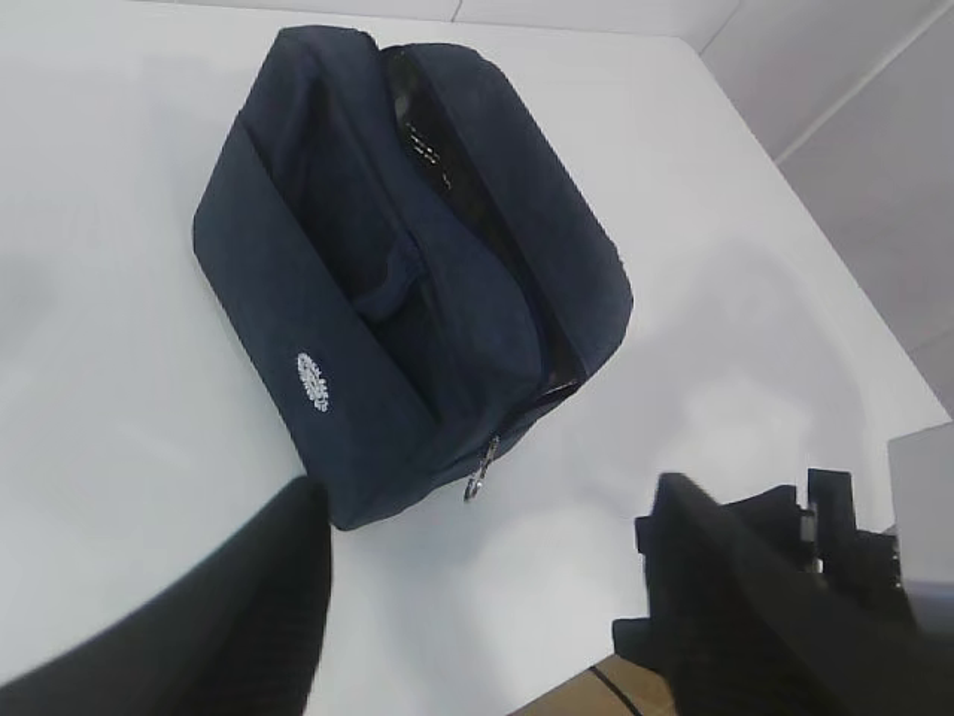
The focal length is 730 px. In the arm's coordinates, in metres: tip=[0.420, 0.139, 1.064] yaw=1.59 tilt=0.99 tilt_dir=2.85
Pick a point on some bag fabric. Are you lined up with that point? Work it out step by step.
Bag fabric: at (415, 275)
Where the gripper would land if lowered straight down: (214, 696)
Error right in the picture ≈ 0.026 m
Error up in the picture ≈ 0.142 m
Picture right, in the arm's axes = (cos(yaw), sin(yaw)) = (cos(1.59), sin(1.59)) = (-0.019, 1.000)
Picture up, in the arm's axes = (-sin(yaw), cos(yaw)) = (-1.000, -0.019)
Move = error right * picture right + error up * picture up = 0.026 * (-0.019, 1.000) + 0.142 * (-1.000, -0.019) = (-0.142, 0.023) m
New position = tip + move = (0.420, 0.139) + (-0.142, 0.023) = (0.278, 0.162) m
Length of the move = sqrt((-0.142)^2 + 0.023^2) = 0.144 m
Lined up (within 0.02 m)? 0.144 >= 0.02, so no
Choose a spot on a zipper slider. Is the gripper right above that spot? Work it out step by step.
Zipper slider: at (474, 484)
Where the gripper would land if lowered straight down: (214, 696)
Error right in the picture ≈ 0.118 m
Error up in the picture ≈ 0.113 m
Picture right, in the arm's axes = (cos(yaw), sin(yaw)) = (cos(1.59), sin(1.59)) = (-0.019, 1.000)
Picture up, in the arm's axes = (-sin(yaw), cos(yaw)) = (-1.000, -0.019)
Move = error right * picture right + error up * picture up = 0.118 * (-0.019, 1.000) + 0.113 * (-1.000, -0.019) = (-0.115, 0.116) m
New position = tip + move = (0.420, 0.139) + (-0.115, 0.116) = (0.305, 0.255) m
Length of the move = sqrt((-0.115)^2 + 0.116^2) = 0.163 m
Lined up (within 0.02 m)? 0.163 >= 0.02, so no
